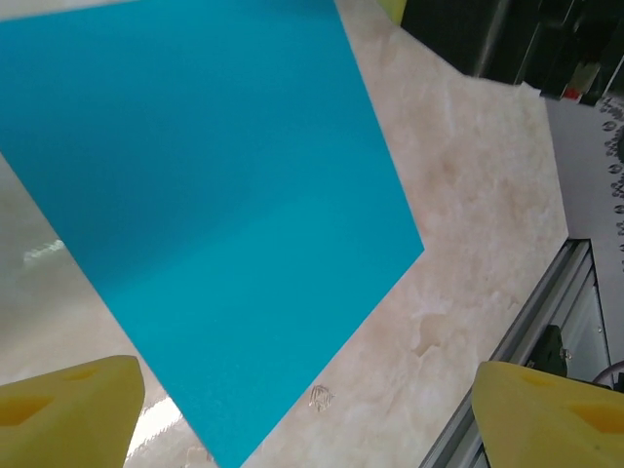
**Okay, the point at (211, 300) versus the point at (441, 435): which one's closer to the camera?**
point at (211, 300)

**Looking at this photo, is the point at (406, 199) farther from the camera than the point at (518, 14)? Write 1 for yes and 0 for no.**
1

**What's the camera depth reading for the point at (73, 145)? [mm] Digits only.**
132

**Estimate the distance from the camera to the point at (167, 220). [mm] Digits only.**
153

**What depth would a depth sensor at the camera report for the point at (101, 41)? [mm] Digits only.**
139

**Please give distance of the point at (518, 14) from the point at (167, 220). [mm] Digits only.**
144

**Measure how far the point at (406, 199) and the point at (441, 435) are from each other. [mm] Digits only.**
177

